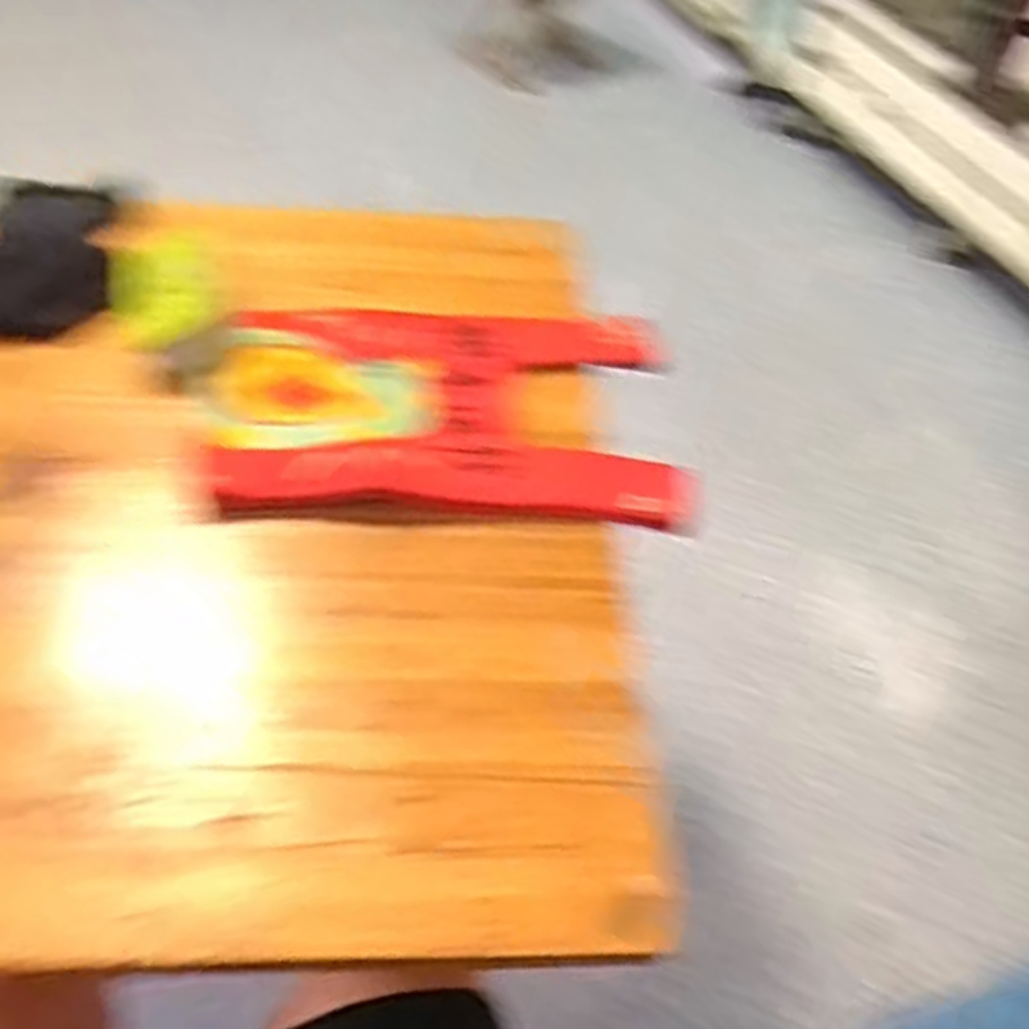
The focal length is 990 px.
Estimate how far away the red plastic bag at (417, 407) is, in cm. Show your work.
Endpoints: (203, 456), (694, 481)
True span ≈ 36.7 cm
Span in the image = √((694 − 203)² + (481 − 456)²) = 492 px
Distance = focal length × true span / span in the image = 990 × 36.7 / 492 = 73.8 cm
